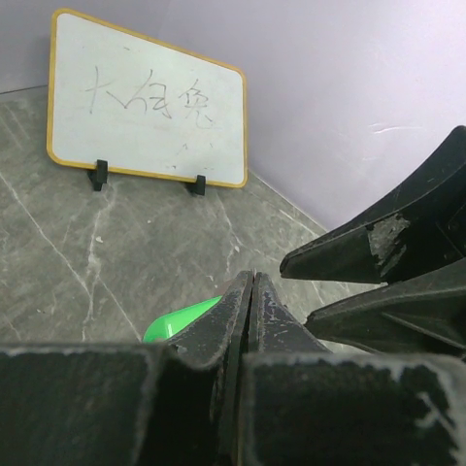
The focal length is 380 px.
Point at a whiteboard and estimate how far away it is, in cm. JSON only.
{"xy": [146, 106], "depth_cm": 55.2}
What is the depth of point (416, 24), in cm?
57.2
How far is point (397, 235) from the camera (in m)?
0.204
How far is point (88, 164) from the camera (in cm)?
49.7
